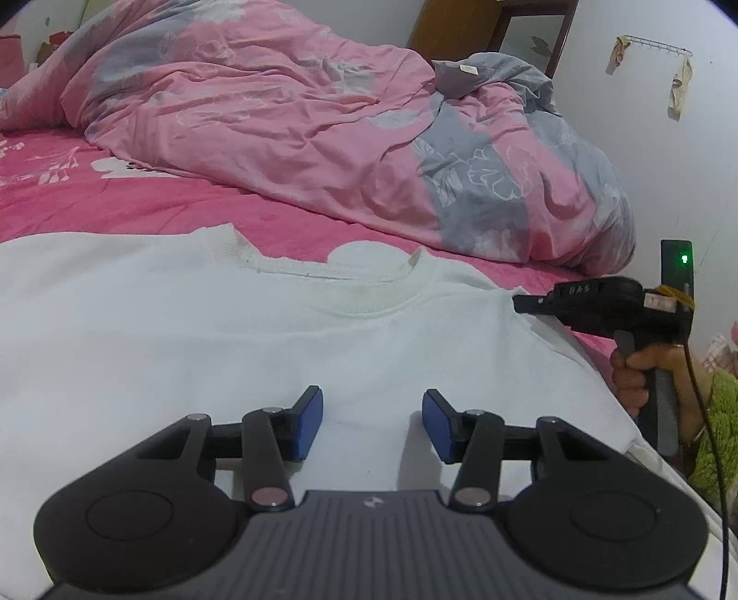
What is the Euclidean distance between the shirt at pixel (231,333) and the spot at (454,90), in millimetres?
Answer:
About 671 mm, straight-line.
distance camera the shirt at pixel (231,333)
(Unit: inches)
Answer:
Roughly 6.3 in.
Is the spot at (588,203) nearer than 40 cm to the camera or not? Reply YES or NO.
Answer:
NO
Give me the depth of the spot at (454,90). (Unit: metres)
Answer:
It's about 0.578 m away.
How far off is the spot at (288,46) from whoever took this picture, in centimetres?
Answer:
About 48.3 cm from the camera.
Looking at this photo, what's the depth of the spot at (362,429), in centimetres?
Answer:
It's roughly 15.0 cm from the lens.
